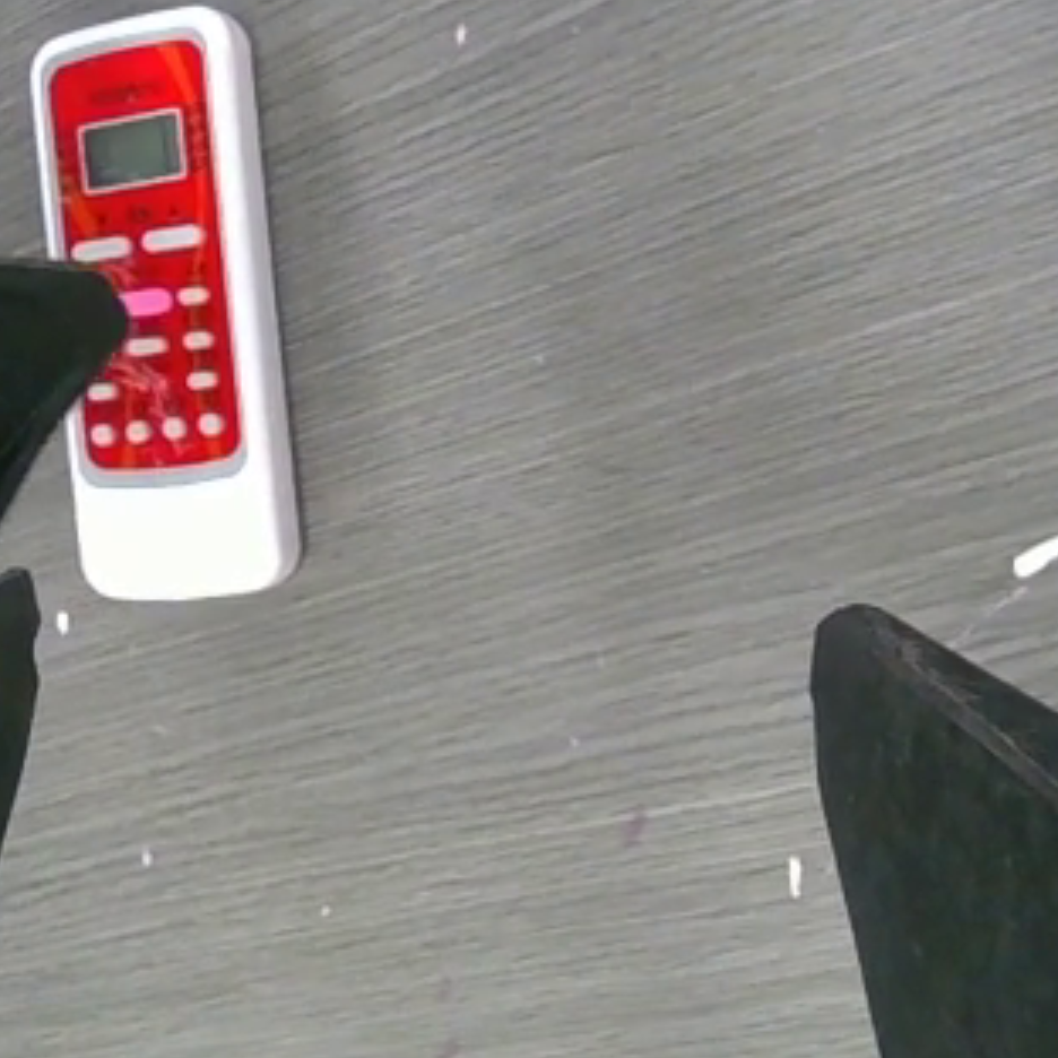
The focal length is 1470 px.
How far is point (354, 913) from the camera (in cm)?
34.6
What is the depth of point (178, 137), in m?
0.331
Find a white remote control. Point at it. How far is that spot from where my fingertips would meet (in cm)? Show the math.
Where the fingertips would meet: at (415, 632), depth ≈ 14.9 cm
White remote control: at (144, 86), depth ≈ 33.3 cm
Ahead = object depth - fingertip depth = 33.3 - 14.9 = 18.4 cm
Right of the fingertips ≈ -6.6 cm
Down from the fingertips ≈ -10.3 cm
Distance = sqrt(ahead^2 + right^2 + down^2) = sqrt(18.4^2 + (-6.6)^2 + (-10.3)^2) = 22.1 cm
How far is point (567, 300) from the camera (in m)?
0.318
